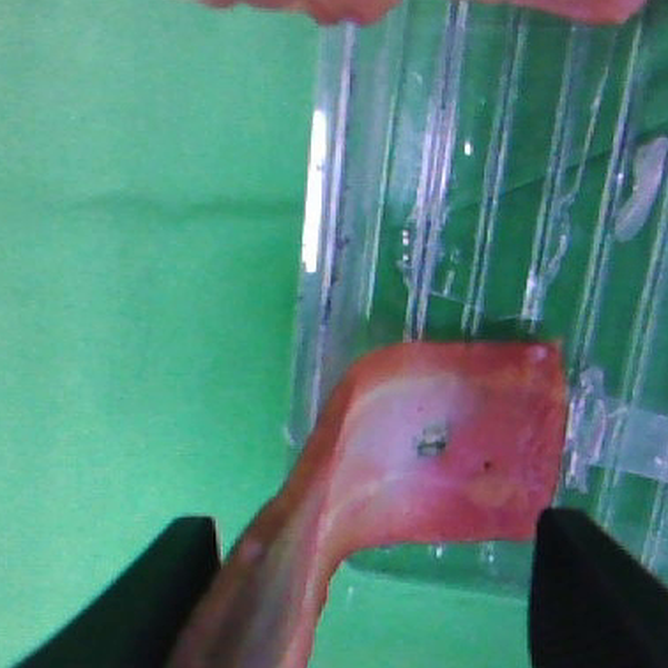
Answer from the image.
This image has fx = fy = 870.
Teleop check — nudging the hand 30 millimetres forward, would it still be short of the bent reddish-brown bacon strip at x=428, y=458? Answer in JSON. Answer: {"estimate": true}
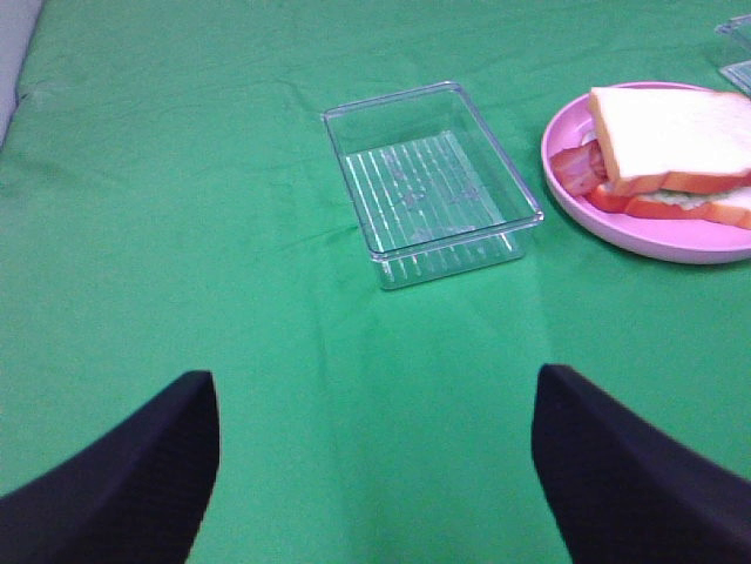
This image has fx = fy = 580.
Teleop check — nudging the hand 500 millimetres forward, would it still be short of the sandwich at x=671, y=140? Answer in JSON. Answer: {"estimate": false}
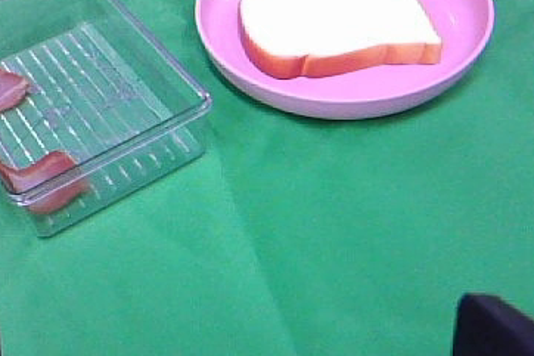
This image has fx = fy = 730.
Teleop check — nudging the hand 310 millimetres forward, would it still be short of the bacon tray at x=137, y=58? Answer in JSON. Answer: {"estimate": true}
